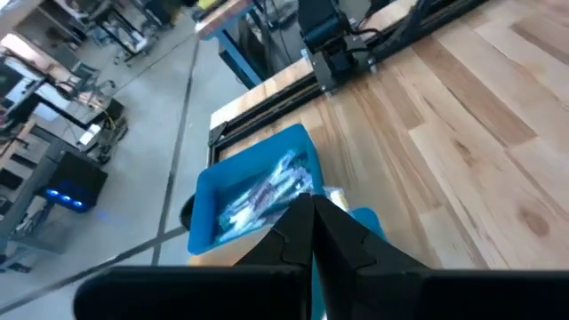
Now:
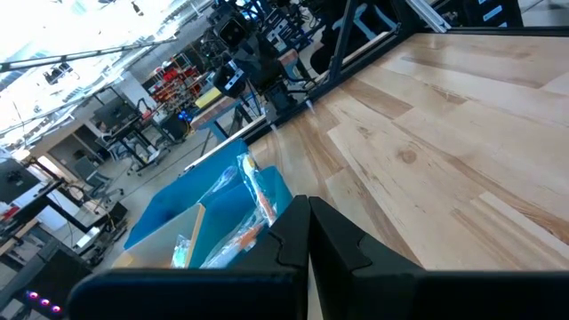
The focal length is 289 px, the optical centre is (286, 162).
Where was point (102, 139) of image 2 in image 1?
[78, 20]
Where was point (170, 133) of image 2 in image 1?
[155, 16]
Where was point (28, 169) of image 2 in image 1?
[8, 63]
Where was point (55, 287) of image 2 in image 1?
[72, 185]
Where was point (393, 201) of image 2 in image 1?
hidden
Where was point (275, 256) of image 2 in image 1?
on the gripper
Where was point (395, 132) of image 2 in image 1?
[512, 173]
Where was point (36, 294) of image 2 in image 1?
[56, 192]
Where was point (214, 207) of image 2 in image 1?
hidden
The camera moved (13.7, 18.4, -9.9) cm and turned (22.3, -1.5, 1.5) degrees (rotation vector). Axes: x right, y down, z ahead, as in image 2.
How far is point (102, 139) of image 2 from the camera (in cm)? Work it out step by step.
In image 1: (78, 20)
Lens distortion: small
With the camera's turn undone = (78, 20) rotated by (-22.3, 1.5, -1.5) degrees = (107, 148)
Disparity in y = 148 − 139 = 9 px, too small to triangulate
Depth ≈ 502.9 cm
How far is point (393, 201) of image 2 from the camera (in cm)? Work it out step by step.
In image 1: hidden, so can't triangulate
Depth ≈ 32.1 cm
